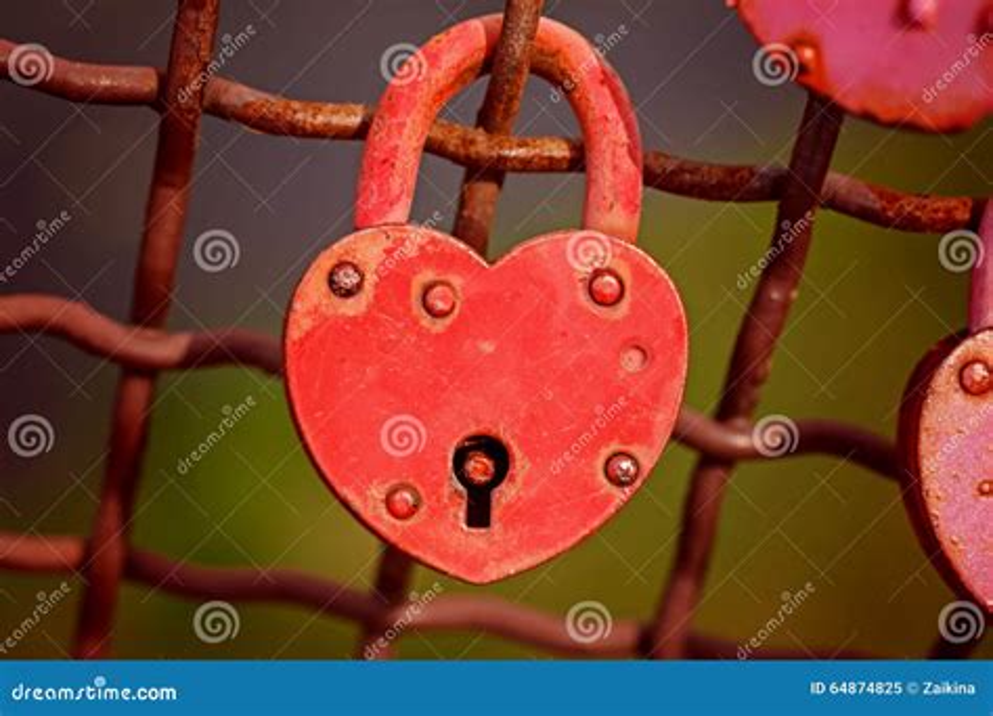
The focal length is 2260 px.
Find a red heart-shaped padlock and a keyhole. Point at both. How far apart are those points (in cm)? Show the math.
Red heart-shaped padlock: pixel (487, 344), depth ≈ 38.7 cm
Keyhole: pixel (480, 476), depth ≈ 38.7 cm
Difference in the image plane ≈ 2.3 cm
Depth difference = 38.7 - 38.7 = 0.0 cm
Total distance = √(difference in the image plane² + depth difference²) = √(2.3² + 0.0²) = 2.3 cm
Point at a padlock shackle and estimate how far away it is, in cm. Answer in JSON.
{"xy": [457, 74], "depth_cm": 39.0}
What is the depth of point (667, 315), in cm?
39.3
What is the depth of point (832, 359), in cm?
46.9
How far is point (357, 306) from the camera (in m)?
0.384
